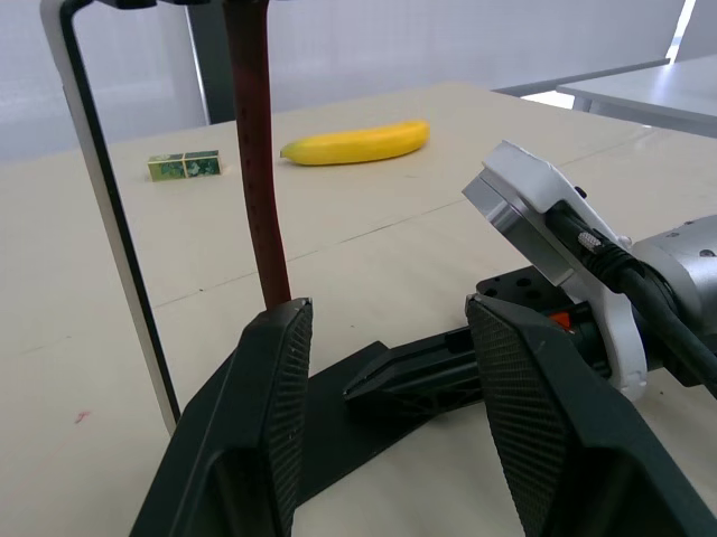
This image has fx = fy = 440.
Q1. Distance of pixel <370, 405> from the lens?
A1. 0.205 m

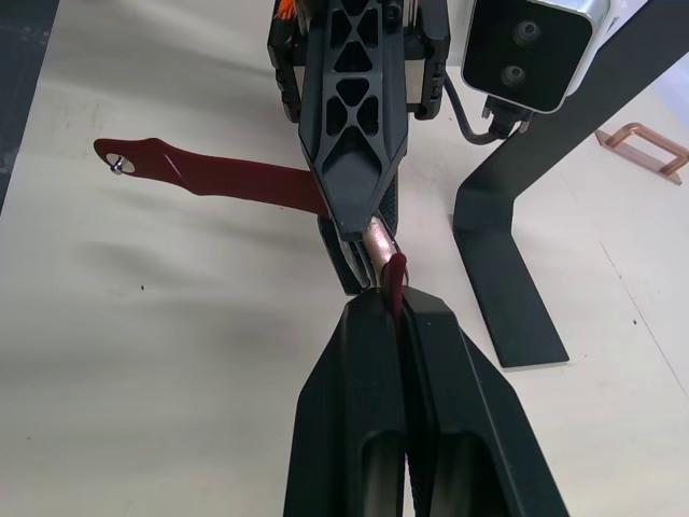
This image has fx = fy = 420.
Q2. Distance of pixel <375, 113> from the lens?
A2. 0.110 m

